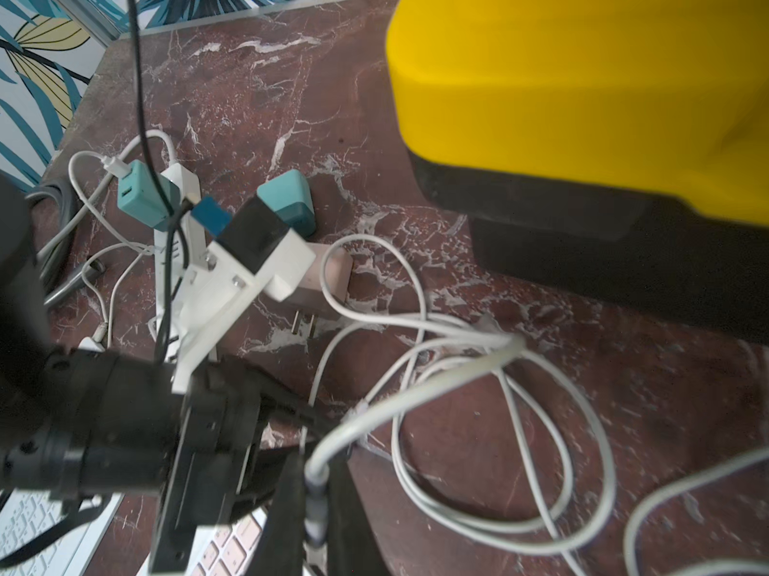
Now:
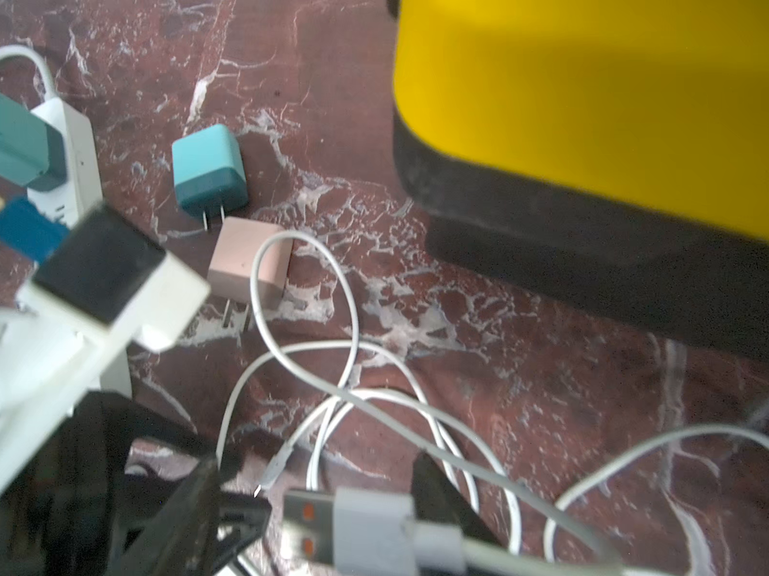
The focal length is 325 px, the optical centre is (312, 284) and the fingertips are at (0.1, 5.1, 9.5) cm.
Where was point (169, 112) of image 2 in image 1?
[255, 165]
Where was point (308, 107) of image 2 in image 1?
[366, 149]
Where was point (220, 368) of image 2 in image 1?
[290, 371]
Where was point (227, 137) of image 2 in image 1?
[299, 178]
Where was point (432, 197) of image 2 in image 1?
[441, 199]
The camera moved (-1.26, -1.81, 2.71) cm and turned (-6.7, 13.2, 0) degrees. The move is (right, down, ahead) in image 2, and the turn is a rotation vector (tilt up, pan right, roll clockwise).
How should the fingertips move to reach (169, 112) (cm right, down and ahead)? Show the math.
In image 1: (255, 165)
Lens distortion: small
Without the rotation = (255, 165) rotated by (6.7, -13.2, 0) degrees = (167, 109)
Shift in y = 109 - 112 = -3 px, too small to triangulate
Depth ≈ 25.1 cm
Right of the camera ≈ -11.1 cm
Down from the camera ≈ -12.4 cm
From the fingertips = (right, down, depth) - fingertips = (-11.1, -12.4, 25.1) - (0.1, 5.1, 9.5) = (-11.2, -17.5, 15.6) cm
Between the fingers? no
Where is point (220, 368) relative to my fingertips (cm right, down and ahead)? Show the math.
In image 1: (290, 371)
Lens distortion: small
Without the rotation = (290, 371) rotated by (6.7, -13.2, 0) degrees = (214, 334)
Shift in y = 334 - 368 = -34 px
Pixels from centre = 334 - 284 = 50 px
Depth = (focal length * move down - pixels from centre * move ahead) / shift = (325 * (-1.81) - 50 * 2.71) / (-34) = (-588.25 - 135.5) / (-34) = -723.75 / (-34) = 21.3 cm
Right of the camera ≈ -6.1 cm
Down from the camera ≈ 5.1 cm
From the fingertips = (right, down, depth) - fingertips = (-6.1, 5.1, 21.3) - (0.1, 5.1, 9.5) = (-6.2, 0.0, 11.8) cm
Between the fingers? no
